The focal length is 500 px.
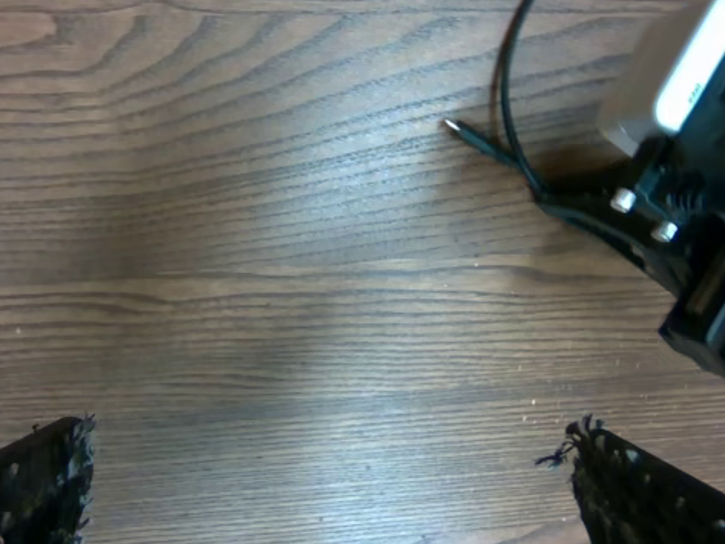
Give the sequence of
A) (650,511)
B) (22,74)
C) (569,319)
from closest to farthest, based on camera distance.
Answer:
(650,511), (22,74), (569,319)

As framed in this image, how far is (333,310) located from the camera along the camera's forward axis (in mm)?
259

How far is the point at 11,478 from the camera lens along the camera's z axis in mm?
70

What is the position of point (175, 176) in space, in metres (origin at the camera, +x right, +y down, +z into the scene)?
(-0.090, -0.046, 0.237)

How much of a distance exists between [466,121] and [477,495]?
0.210m

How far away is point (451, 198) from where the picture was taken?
259mm

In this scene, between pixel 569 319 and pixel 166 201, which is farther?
pixel 569 319

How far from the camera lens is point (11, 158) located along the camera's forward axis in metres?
0.224

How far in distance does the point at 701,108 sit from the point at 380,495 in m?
0.237

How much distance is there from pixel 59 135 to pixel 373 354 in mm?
187

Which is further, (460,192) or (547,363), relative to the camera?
(547,363)

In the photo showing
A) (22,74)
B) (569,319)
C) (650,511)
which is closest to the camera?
(650,511)

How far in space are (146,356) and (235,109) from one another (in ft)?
0.429

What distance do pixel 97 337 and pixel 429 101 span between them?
0.204 m

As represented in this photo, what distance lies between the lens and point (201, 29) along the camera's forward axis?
22.8 centimetres

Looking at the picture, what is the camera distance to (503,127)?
25.8cm

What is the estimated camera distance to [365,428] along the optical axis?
0.273m

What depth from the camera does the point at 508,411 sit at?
284 millimetres

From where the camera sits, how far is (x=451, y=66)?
249 mm

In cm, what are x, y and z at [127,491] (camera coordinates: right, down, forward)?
(-12.5, 11.7, 25.8)

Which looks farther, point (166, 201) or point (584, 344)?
point (584, 344)

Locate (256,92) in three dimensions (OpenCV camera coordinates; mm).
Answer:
(-51, -86, 236)

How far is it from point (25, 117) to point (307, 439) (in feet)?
0.691
